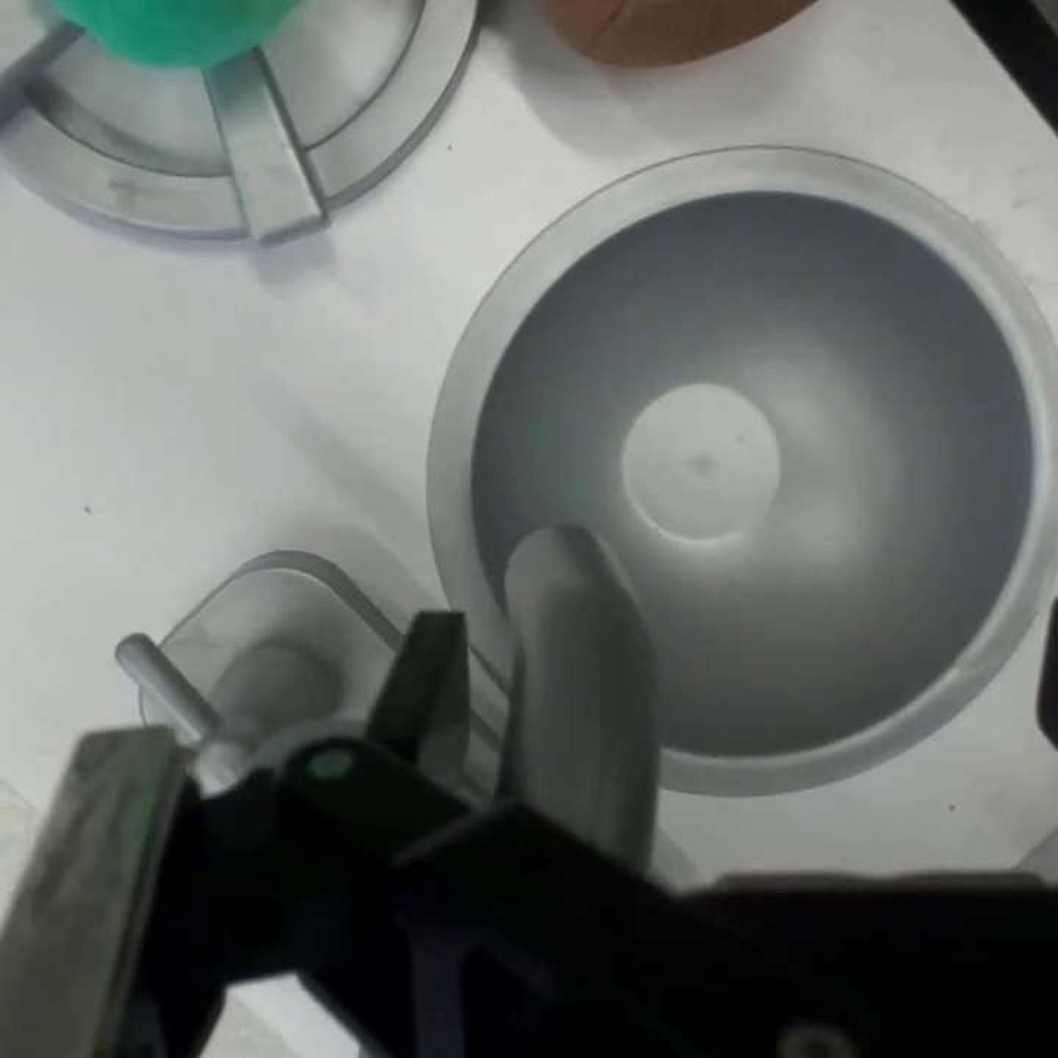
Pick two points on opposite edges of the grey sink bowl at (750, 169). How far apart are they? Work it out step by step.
Actual span ≈ 16.5 cm
Opposite edges: (482, 301), (1026, 627)
Apparent span = sqrt((1026 - 482)^2 + (627 - 301)^2) = 634 px
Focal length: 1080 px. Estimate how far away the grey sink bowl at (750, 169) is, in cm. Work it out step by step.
Depth = focal length * actual span / apparent span = 1080 * 16.5 / 634 = 28.1 cm
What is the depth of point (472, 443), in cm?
27.4
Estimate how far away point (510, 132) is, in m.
0.27
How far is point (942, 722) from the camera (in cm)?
28.8
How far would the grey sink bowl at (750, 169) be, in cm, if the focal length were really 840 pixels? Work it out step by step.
Depth = focal length * actual span / apparent span = 840 * 16.5 / 634 = 21.9 cm
